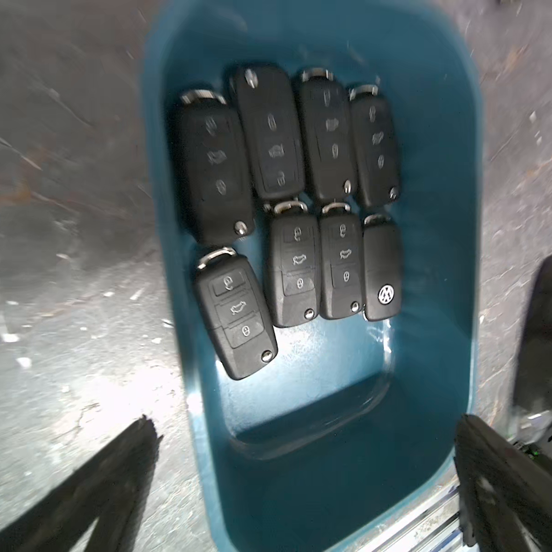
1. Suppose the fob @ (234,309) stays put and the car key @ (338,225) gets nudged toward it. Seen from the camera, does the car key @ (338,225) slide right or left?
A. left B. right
A
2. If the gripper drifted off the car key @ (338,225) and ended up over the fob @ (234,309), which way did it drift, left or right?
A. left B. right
A
